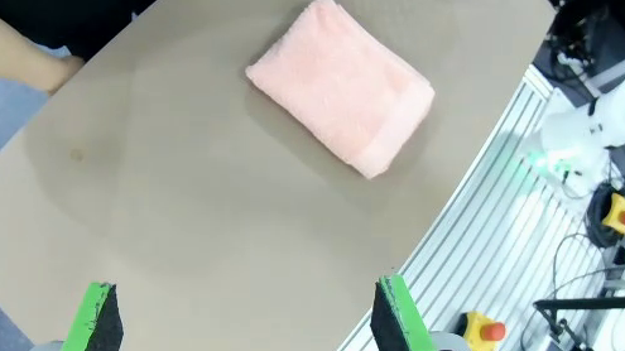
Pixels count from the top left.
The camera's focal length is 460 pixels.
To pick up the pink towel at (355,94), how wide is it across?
24.9 centimeters

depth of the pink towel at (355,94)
68.4 centimeters

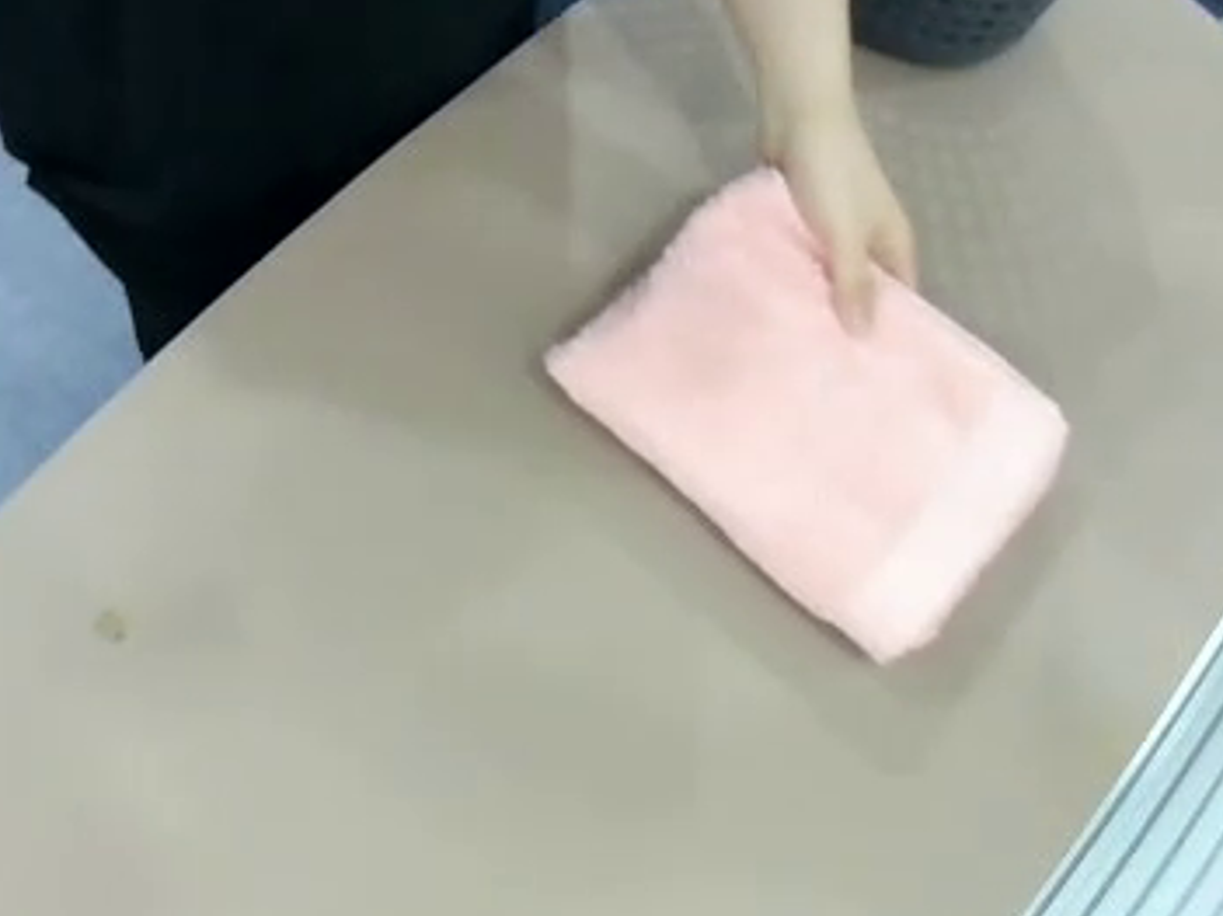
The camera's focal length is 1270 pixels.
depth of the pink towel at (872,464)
68.3 centimeters

